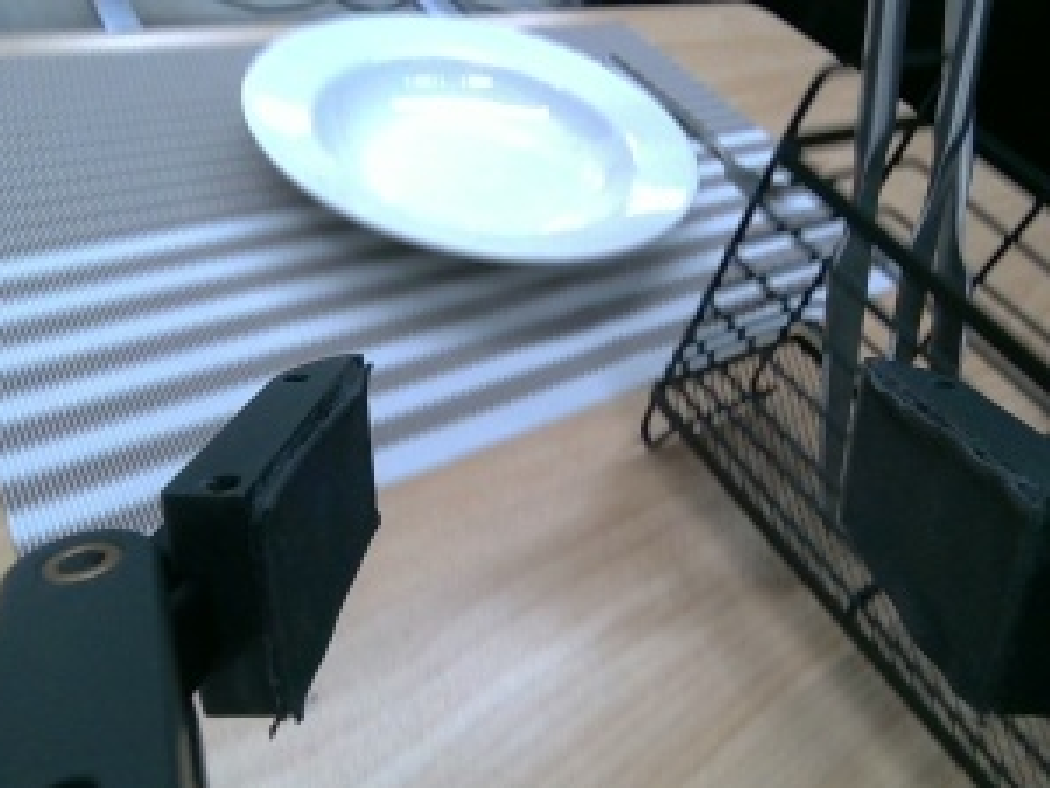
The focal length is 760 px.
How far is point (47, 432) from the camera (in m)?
0.24
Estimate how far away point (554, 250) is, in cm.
30.0
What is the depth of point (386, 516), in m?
0.25
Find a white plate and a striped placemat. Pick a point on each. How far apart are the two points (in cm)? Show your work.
White plate: pixel (456, 131), depth: about 39.3 cm
Striped placemat: pixel (148, 278), depth: about 29.0 cm
Difference in the image plane: about 14.1 cm
Depth difference = 39.3 - 29.0 = 10.3 cm
Straight-line distance = sqrt(difference in the image plane^2 + depth difference^2) = sqrt(14.1^2 + 10.3^2) = 17.5 cm
